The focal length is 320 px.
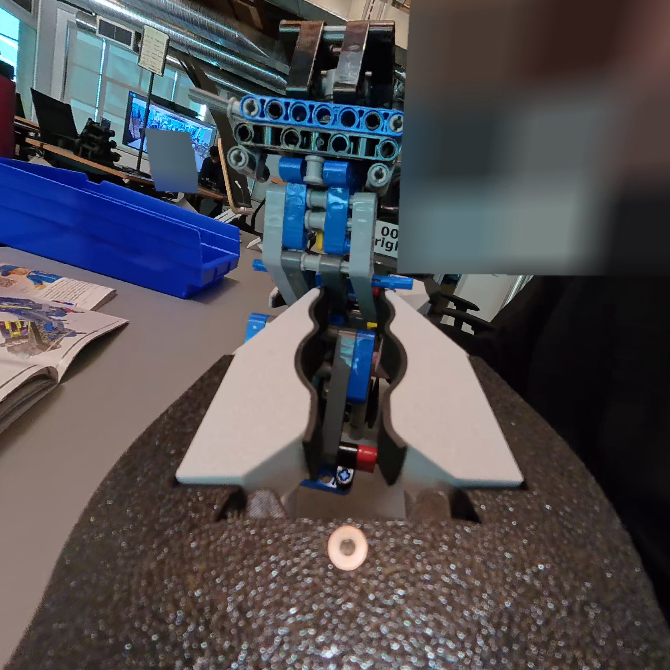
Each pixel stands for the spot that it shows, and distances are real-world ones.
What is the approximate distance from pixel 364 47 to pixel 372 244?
6.5 cm

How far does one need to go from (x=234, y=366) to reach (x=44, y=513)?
0.492 feet

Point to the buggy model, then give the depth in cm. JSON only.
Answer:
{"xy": [319, 208], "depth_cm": 12.6}

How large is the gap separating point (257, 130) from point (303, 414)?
0.338 feet

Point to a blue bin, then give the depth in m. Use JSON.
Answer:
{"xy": [103, 225], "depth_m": 0.426}

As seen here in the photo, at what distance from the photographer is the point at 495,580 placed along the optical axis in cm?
4.6

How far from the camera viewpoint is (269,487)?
0.068 meters

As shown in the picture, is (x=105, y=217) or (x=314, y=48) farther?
(x=105, y=217)

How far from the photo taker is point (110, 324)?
0.325 meters

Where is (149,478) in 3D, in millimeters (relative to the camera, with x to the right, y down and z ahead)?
(-36, 28, 66)

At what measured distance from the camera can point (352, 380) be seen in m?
0.130

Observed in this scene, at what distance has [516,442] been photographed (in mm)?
70

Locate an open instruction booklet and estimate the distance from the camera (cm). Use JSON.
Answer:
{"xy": [28, 341], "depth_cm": 24.9}

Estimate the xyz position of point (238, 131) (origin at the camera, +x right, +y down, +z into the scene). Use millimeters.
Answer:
(-34, -73, 115)

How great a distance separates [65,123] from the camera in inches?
117.54

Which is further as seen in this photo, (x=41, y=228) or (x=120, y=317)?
(x=41, y=228)

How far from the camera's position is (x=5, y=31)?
5014 mm

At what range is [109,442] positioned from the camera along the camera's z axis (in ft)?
0.690

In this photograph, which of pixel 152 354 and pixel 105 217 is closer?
pixel 152 354
